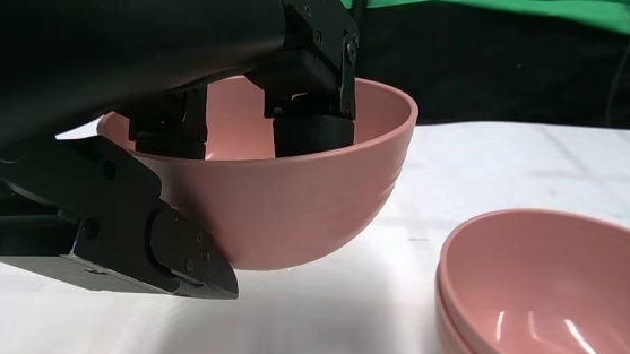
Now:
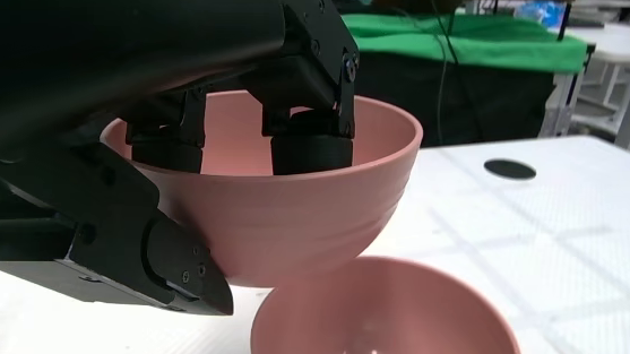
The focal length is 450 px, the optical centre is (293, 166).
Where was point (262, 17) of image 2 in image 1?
on the gripper
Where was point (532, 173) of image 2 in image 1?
out of view
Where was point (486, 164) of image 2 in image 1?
out of view
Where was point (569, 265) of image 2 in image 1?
out of view
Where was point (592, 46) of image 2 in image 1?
out of view
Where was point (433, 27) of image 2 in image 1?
out of view
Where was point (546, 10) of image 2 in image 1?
out of view
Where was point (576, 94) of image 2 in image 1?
out of view
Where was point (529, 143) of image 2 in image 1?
out of view
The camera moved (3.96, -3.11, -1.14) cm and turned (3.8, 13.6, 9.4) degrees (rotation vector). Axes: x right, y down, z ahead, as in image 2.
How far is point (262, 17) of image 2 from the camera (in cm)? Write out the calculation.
Same point in image 1: it moves with the camera, so can't triangulate
Estimated depth: about 8.2 cm
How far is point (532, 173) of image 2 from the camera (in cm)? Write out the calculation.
Same point in image 1: out of view, so can't triangulate
Estimated depth: about 53.2 cm
